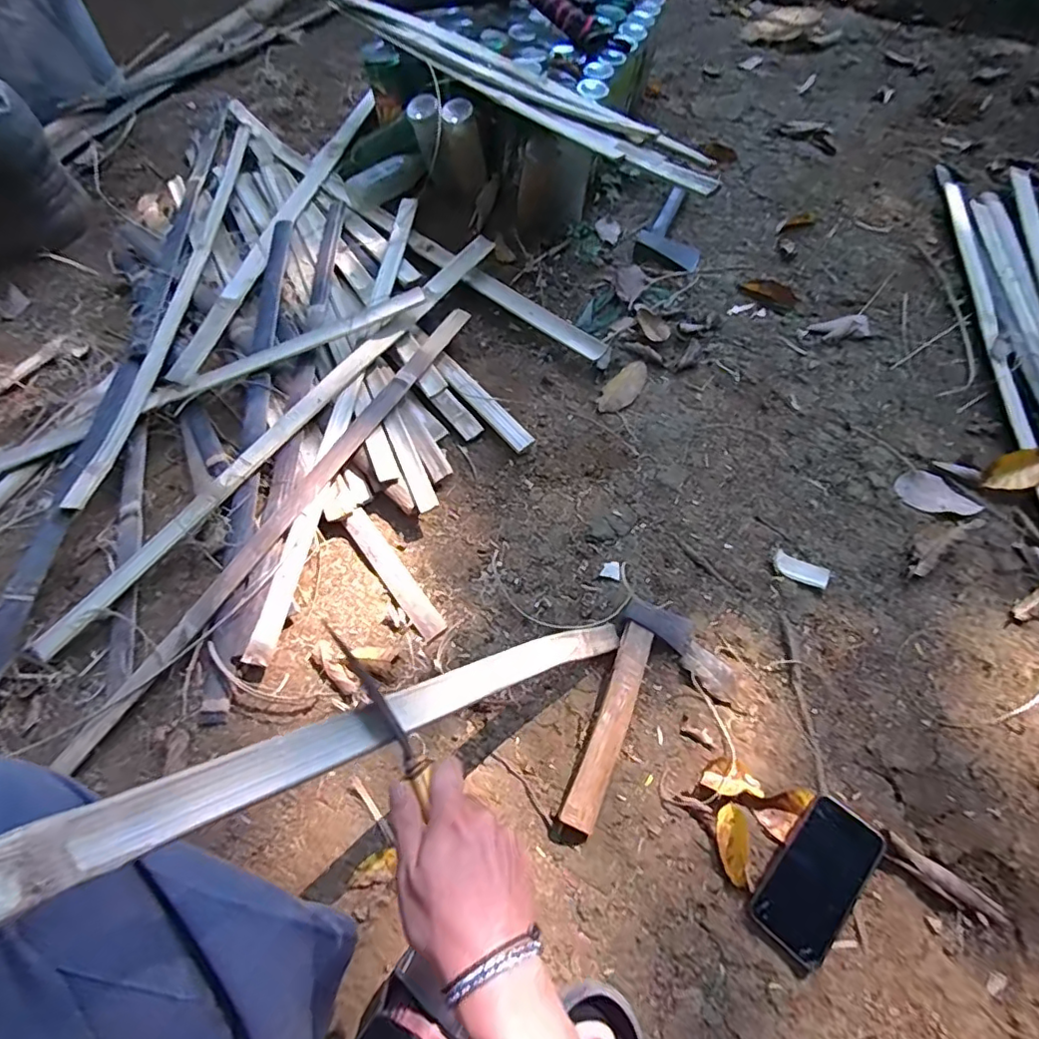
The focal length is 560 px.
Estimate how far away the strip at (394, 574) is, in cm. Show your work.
Opposite edges: (349, 513), (438, 635)
Actual size ≈ 20.3 cm
Apparent size = sqrt((438 - 349)^2 + (635 - 513)^2) = 151 px
Distance from the camera = focal length * actual size / apparent size = 560 * 20.3 / 151 = 75.3 cm
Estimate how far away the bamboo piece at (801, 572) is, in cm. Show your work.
Opposite edges: (772, 558), (829, 583)
Actual size ≈ 8.2 cm
Apparent size = sqrt((829 - 772)^2 + (583 - 558)^2) = 62 px
Distance from the camera = focal length * actual size / apparent size = 560 * 8.2 / 62 = 74.1 cm
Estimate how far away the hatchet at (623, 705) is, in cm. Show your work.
Opposite edges: (658, 606), (582, 839)
Actual size ≈ 28.5 cm
Apparent size = sqrt((658 - 582)^2 + (839 - 606)^2) = 245 px
Distance from the camera = focal length * actual size / apparent size = 560 * 28.5 / 245 = 65.1 cm
